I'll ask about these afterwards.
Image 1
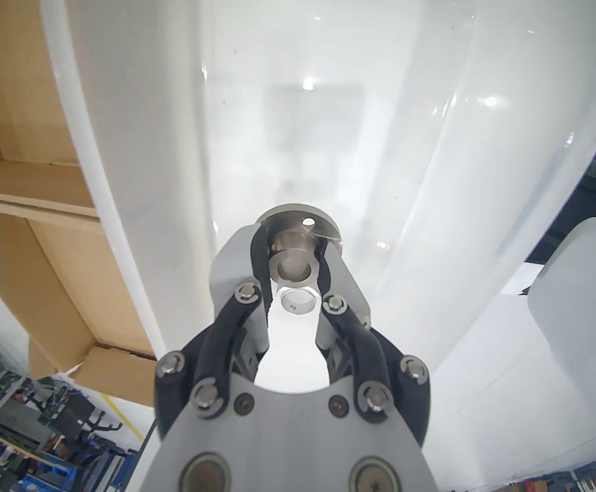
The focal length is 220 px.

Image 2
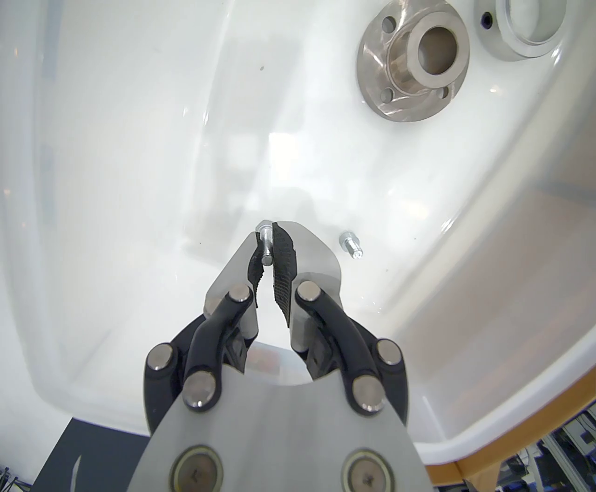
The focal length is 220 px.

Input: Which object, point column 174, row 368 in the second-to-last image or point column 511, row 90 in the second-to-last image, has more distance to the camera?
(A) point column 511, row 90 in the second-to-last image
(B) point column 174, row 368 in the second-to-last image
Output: (A)
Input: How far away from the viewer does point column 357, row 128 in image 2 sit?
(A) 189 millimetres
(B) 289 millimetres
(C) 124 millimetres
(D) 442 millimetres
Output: (C)
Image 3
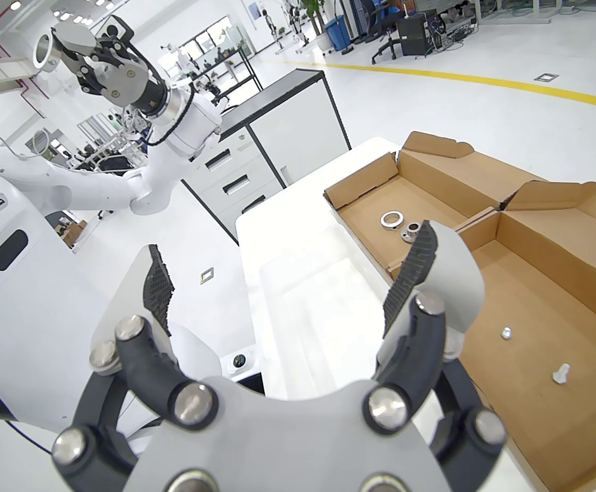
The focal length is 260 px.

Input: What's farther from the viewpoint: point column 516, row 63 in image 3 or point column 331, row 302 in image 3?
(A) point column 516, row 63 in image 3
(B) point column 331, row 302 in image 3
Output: (A)
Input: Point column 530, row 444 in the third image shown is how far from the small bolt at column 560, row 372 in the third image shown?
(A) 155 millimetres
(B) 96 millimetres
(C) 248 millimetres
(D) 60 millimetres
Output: (B)
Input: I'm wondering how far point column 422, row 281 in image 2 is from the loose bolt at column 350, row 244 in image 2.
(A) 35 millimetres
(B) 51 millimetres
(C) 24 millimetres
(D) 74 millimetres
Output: (D)
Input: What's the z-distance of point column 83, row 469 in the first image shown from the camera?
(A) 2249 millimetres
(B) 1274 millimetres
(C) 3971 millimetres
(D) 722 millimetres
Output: (A)
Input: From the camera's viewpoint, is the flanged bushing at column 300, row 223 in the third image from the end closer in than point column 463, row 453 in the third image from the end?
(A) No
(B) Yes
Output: (B)
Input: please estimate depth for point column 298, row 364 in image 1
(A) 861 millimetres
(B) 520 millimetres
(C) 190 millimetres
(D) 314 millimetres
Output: (D)
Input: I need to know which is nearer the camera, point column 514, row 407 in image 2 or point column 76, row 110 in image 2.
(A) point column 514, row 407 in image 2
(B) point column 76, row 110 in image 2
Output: (A)
